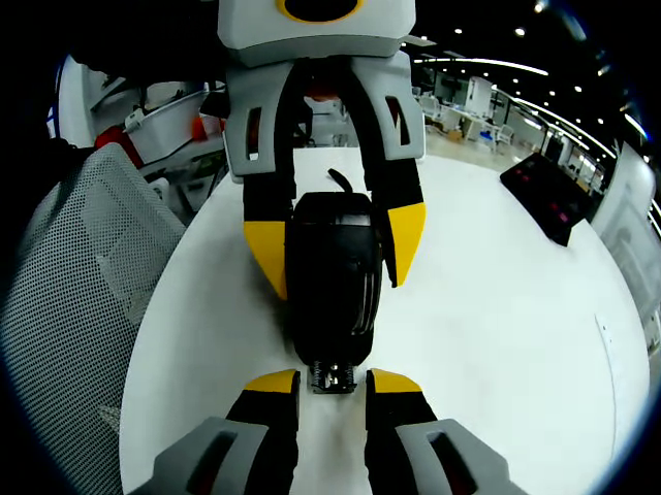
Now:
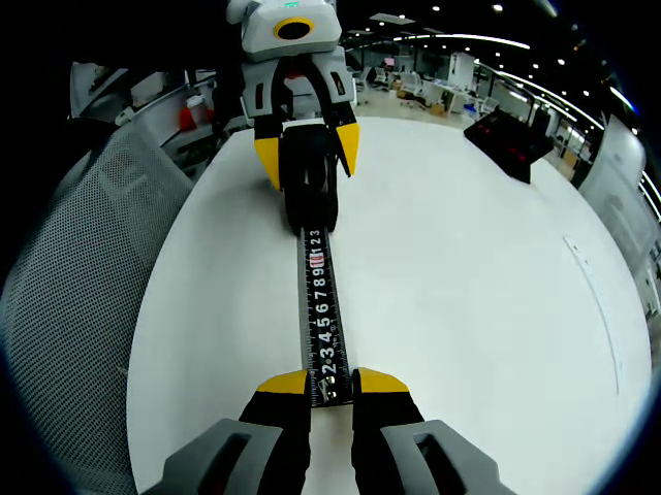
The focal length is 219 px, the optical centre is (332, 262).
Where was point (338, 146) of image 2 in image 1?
[387, 243]
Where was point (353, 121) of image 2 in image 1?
[419, 199]
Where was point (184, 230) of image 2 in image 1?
[166, 305]
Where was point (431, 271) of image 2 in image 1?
[472, 406]
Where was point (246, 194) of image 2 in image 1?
[245, 264]
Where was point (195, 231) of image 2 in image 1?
[179, 312]
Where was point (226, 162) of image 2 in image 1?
[226, 201]
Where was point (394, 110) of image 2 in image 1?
hidden
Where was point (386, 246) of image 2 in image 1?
[427, 377]
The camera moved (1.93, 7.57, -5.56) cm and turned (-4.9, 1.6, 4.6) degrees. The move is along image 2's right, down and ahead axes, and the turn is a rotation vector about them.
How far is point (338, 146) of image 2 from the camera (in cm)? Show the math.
In image 1: (387, 243)
Lens distortion: too large to triangulate
Estimated depth: about 17.1 cm
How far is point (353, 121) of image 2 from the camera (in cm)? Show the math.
In image 1: (419, 199)
Lens distortion: too large to triangulate
Estimated depth: about 16.0 cm
